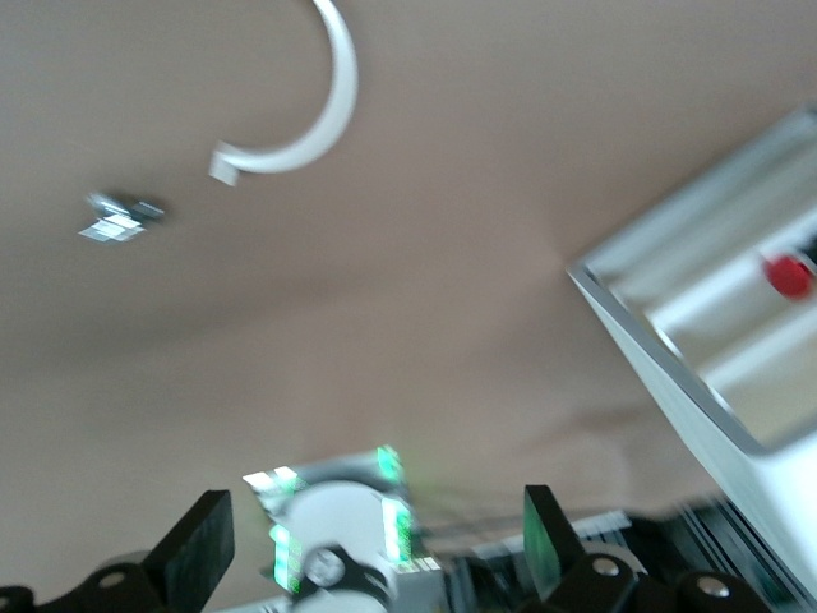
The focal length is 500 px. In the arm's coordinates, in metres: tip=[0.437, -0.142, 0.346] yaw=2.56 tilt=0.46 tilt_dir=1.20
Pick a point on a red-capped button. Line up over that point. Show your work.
Red-capped button: pixel (789, 275)
Where the gripper would land: (359, 187)
Gap right in the picture ≈ 0.311 m
Gap up in the picture ≈ -0.031 m
Picture right, in the arm's axes = (cos(yaw), sin(yaw)) = (cos(2.56), sin(2.56)) = (-0.836, 0.549)
Picture up, in the arm's axes = (-sin(yaw), cos(yaw)) = (-0.549, -0.836)
Move = gap right * picture right + gap up * picture up = 0.311 * (-0.836, 0.549) + (-0.031) * (-0.549, -0.836) = (-0.243, 0.197) m
New position = tip + move = (0.437, -0.142) + (-0.243, 0.197) = (0.194, 0.055) m
Length of the move = sqrt((-0.243)^2 + 0.197^2) = 0.313 m
Lined up already (within 0.02 m)? 0.313 >= 0.02, so no
